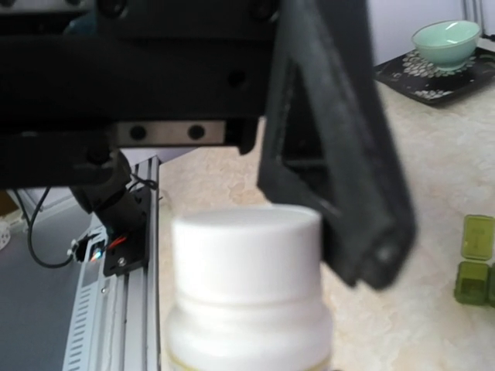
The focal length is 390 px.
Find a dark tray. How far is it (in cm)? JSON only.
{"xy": [407, 73], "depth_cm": 67.4}
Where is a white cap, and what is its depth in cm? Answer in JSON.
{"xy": [241, 255], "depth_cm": 6.0}
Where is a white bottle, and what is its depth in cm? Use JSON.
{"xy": [250, 312], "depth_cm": 5.9}
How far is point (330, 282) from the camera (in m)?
0.40
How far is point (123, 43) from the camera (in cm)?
10.1
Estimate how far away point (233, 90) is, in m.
0.12
